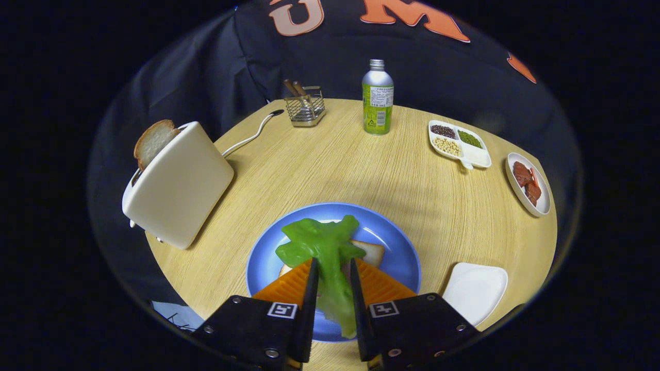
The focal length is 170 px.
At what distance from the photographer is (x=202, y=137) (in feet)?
0.676

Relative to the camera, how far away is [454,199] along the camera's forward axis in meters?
0.230

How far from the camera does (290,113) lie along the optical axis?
0.388 m

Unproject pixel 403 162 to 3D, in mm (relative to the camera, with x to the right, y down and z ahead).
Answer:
(132, -65, 299)

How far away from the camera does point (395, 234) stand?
0.588ft

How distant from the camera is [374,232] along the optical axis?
0.199 m

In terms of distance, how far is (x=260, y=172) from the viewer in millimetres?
328

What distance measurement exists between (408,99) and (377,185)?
1.535 ft

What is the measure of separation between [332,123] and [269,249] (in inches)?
14.83

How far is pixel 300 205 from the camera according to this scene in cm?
26.3

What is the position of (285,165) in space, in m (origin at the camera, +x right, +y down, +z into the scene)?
(-0.099, -0.061, 0.332)

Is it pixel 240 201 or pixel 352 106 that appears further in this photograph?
pixel 352 106

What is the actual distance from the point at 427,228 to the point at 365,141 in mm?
242

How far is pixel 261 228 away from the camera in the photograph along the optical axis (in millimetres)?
241

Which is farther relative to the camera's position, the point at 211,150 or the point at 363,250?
the point at 211,150

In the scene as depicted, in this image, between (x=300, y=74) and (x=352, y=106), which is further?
(x=300, y=74)

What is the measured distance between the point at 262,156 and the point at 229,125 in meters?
0.718

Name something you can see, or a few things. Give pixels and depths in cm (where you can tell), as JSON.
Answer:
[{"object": "leafy greens", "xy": [322, 247], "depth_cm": 15.0}, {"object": "cream toaster", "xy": [178, 187]}, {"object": "small wire basket", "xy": [305, 106]}, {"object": "white cord", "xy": [252, 135]}, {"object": "white divided dish", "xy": [459, 144], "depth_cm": 29.2}, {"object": "bench", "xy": [361, 175], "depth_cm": 28.9}]
